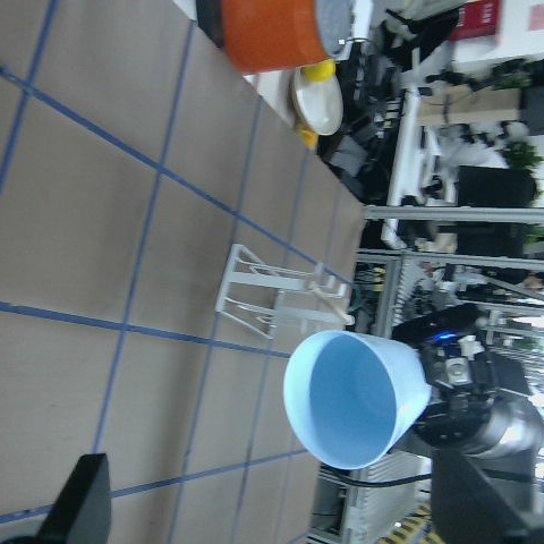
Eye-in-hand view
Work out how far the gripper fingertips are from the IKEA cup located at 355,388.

Something like 30 centimetres.

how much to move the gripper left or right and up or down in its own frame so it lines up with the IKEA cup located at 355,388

Go 10 centimetres to the right and 7 centimetres down.

